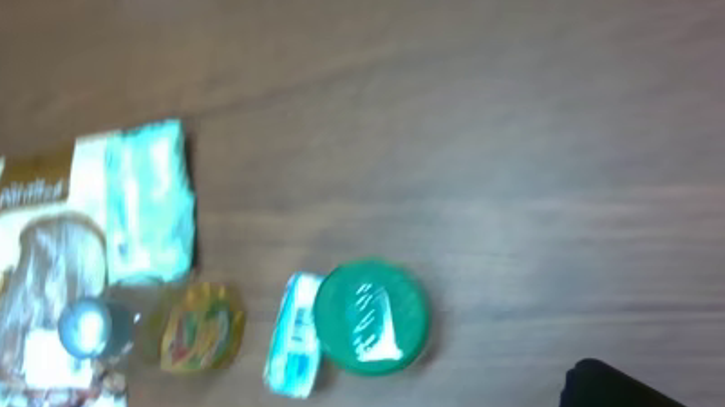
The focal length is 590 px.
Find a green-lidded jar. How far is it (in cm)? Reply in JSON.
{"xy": [373, 317], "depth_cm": 32.9}
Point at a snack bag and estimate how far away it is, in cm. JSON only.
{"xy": [76, 210], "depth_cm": 48.3}
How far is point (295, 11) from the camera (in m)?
0.496
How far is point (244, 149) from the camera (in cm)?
47.7
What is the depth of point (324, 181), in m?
0.448
